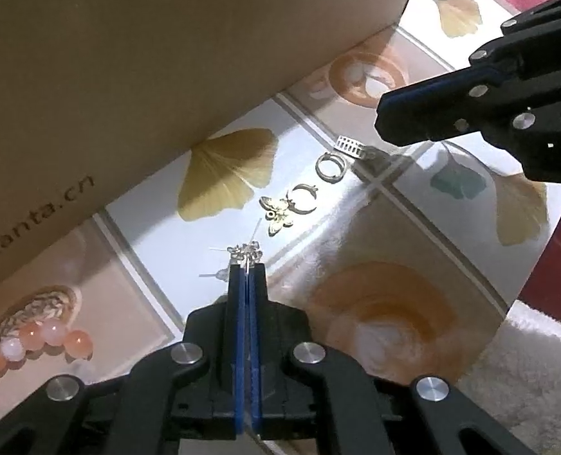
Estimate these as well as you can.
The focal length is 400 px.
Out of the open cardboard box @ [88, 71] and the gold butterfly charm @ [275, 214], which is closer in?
The open cardboard box sits closer.
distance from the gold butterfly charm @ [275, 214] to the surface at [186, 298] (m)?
I get 0.046m.
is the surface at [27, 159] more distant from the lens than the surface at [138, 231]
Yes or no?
No
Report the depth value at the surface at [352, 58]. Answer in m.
0.192m or so.
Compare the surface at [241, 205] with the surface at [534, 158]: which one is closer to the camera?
the surface at [534, 158]
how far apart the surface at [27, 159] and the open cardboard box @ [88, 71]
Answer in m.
Estimated: 0.031m.
